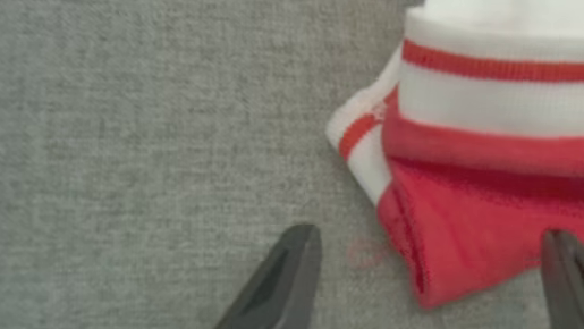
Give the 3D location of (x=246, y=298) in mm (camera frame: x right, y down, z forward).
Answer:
(-7, 21, 87)

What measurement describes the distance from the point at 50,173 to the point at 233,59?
1.62 inches

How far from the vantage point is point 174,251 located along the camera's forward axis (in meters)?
0.106

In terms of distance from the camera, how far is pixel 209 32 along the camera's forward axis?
0.127 metres

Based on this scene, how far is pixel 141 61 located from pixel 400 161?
0.056 metres

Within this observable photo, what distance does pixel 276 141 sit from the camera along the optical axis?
116 mm

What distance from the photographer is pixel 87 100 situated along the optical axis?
118 mm

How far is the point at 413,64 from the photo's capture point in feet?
0.323

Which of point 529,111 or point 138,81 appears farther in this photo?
point 138,81

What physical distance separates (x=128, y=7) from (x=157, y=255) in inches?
2.16

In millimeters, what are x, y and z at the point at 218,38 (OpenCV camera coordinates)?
(-15, -27, 126)

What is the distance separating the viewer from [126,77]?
0.396 ft

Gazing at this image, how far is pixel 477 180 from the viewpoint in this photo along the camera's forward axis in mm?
109

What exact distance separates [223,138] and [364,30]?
0.042 meters

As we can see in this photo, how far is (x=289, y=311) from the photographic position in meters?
0.084

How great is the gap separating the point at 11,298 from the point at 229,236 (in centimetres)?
3.6

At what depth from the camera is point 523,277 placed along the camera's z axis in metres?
0.107

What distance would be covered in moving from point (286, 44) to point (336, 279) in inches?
2.11

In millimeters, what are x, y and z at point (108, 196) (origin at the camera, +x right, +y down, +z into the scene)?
(-33, 6, 110)
